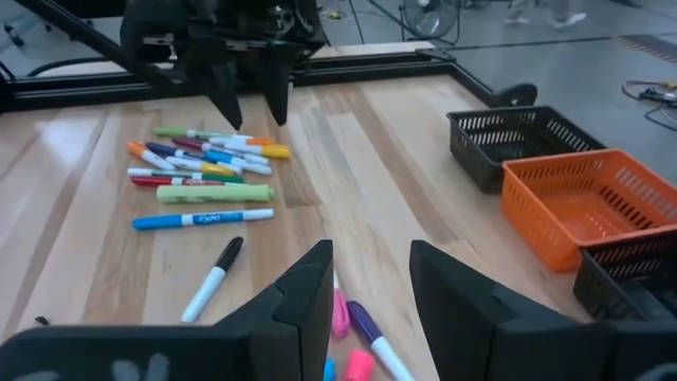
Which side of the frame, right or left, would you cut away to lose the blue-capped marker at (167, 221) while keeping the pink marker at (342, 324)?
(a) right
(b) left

(b)

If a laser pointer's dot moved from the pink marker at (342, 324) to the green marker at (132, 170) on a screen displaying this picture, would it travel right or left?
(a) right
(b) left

(b)

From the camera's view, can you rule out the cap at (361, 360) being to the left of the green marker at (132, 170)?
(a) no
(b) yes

(b)

